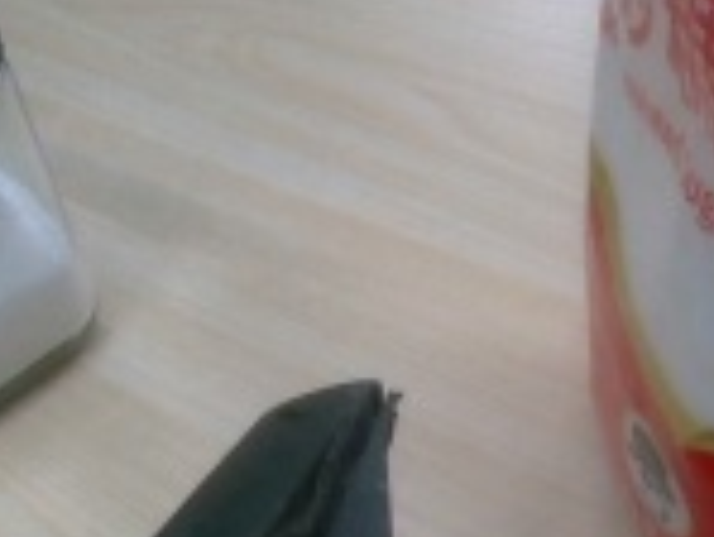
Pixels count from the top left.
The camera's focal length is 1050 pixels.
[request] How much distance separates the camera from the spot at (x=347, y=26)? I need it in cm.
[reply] Approximately 40 cm.
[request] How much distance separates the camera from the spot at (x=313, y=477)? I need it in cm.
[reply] Approximately 8 cm.
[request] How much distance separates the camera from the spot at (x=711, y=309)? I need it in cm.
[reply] Approximately 13 cm.
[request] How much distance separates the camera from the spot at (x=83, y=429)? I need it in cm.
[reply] Approximately 25 cm.
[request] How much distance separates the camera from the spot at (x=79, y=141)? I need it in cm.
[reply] Approximately 36 cm.
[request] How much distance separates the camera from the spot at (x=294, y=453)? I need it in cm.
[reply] Approximately 9 cm.
